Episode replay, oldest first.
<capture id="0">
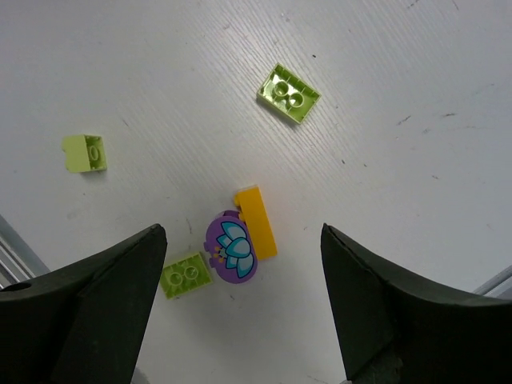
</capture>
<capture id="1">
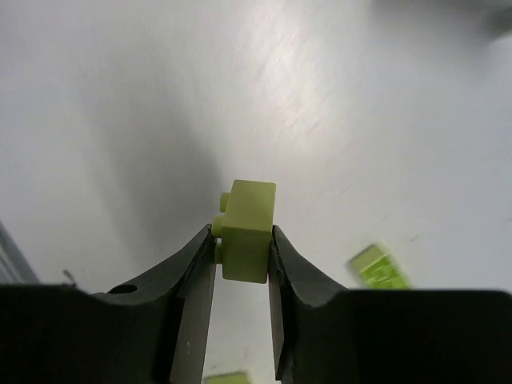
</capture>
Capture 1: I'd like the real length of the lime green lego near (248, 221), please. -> Maybe 1.7 inches.
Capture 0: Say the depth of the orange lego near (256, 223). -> Estimated at 10.9 inches.
